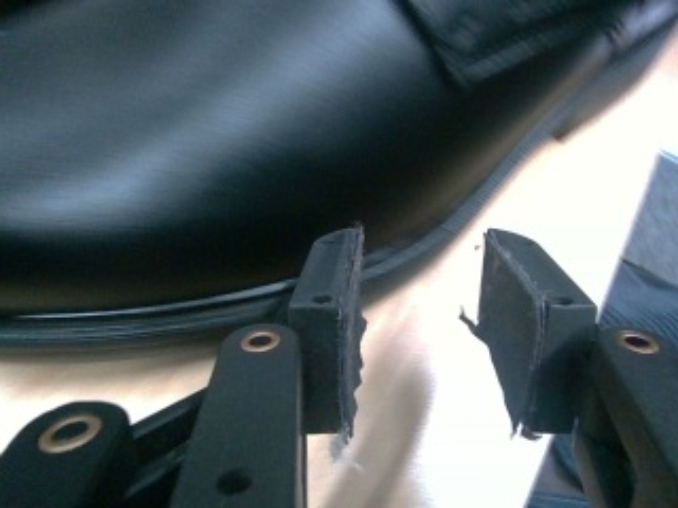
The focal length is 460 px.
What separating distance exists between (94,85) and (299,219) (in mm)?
62

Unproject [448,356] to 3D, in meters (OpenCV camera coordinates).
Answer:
(0.032, 0.030, 0.130)

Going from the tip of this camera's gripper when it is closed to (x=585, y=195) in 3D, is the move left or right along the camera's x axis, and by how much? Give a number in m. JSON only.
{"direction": "right", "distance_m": 0.073}

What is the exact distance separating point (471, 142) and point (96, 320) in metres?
0.115

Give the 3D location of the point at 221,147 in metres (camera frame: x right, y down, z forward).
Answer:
(-0.029, -0.026, 0.117)

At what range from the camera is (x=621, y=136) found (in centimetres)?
18.3

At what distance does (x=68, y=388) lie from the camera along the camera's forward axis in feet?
0.410

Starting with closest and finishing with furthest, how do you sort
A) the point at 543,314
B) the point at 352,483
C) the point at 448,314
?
the point at 543,314, the point at 352,483, the point at 448,314

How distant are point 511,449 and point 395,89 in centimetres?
10.3

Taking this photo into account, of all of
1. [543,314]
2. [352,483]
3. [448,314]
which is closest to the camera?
[543,314]

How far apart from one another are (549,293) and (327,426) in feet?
0.143

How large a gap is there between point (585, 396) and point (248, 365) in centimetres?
5.3

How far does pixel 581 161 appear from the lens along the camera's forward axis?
17.4 centimetres

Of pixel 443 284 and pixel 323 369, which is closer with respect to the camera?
pixel 323 369

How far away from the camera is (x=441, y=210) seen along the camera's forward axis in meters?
0.146

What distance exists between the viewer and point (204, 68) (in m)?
0.123

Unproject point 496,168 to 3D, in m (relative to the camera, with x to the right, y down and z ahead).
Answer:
(0.054, -0.029, 0.153)

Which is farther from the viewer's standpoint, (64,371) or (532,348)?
(64,371)

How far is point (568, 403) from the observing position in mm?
74

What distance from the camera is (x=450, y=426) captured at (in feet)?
0.385

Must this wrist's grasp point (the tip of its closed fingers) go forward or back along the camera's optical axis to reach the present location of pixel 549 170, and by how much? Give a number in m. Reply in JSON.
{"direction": "forward", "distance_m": 0.059}

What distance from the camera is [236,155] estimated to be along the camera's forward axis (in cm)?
11.7

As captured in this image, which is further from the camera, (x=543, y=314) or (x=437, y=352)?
(x=437, y=352)

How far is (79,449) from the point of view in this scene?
55 mm

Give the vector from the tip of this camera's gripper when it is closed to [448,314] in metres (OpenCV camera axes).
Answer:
(0.013, 0.011, 0.025)

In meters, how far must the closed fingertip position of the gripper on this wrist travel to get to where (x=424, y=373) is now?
0.030

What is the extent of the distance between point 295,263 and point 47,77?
7.9 centimetres
